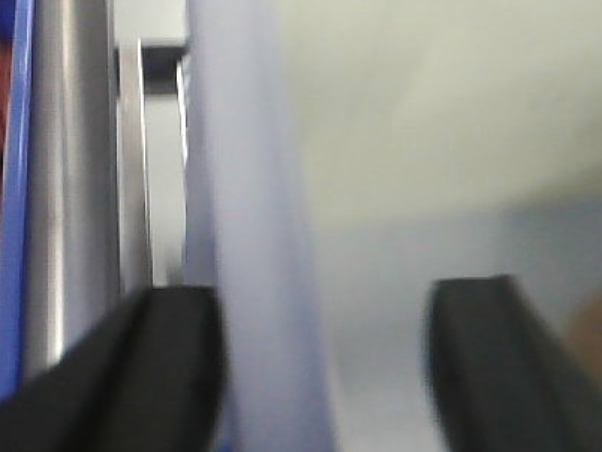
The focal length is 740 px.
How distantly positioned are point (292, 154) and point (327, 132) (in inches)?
6.08

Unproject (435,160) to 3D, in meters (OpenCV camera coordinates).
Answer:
(0.058, -0.028, 0.313)

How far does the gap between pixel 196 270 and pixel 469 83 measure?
0.14m

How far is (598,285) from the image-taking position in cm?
36.3

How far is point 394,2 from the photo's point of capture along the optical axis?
218mm

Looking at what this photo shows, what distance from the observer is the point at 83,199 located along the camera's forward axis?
0.34 meters

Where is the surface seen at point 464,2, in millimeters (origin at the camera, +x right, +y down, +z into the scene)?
(52, -70, 224)

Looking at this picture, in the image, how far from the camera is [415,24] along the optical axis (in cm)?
22.9

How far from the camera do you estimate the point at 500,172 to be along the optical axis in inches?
13.17

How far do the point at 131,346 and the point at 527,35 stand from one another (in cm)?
19.4

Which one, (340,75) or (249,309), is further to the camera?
(340,75)

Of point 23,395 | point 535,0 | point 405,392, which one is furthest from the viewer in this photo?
point 405,392

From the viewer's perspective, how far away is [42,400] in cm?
8.5

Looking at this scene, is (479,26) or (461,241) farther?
(461,241)

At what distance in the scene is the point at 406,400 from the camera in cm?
33.9

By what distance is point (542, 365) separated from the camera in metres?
0.09

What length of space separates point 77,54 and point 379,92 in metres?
0.18

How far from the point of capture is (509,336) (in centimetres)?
9.4

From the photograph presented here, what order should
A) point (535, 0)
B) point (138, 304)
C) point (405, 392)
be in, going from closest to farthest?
point (138, 304), point (535, 0), point (405, 392)

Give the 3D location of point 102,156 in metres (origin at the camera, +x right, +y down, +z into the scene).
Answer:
(-0.095, -0.034, 0.358)

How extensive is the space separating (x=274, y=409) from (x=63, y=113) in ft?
0.91
